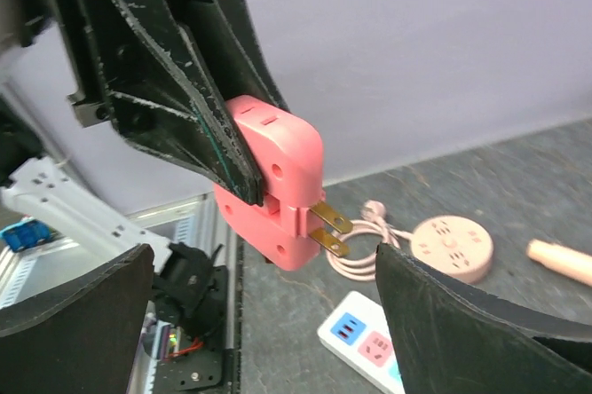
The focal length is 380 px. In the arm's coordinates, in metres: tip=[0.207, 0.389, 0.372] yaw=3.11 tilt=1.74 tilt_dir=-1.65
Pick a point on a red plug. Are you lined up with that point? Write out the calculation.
Red plug: at (280, 226)
Spot straight below the gripper: below the picture
Error right in the picture ≈ 0.009 m
Error up in the picture ≈ 0.004 m
Picture right, in the arm's axes = (cos(yaw), sin(yaw)) = (cos(3.11), sin(3.11)) = (-1.000, 0.032)
Picture up, in the arm's axes = (-sin(yaw), cos(yaw)) = (-0.032, -1.000)
Move = error right · picture right + error up · picture up = 0.009 · (-1.000, 0.032) + 0.004 · (-0.032, -1.000) = (-0.009, -0.004) m
Goal = tip + move = (0.207, 0.389) + (-0.009, -0.004) = (0.198, 0.385) m
Length of the move = √((-0.009)² + (-0.004)²) = 0.010 m
Lined up (within 0.02 m)? 0.010 < 0.02, so yes
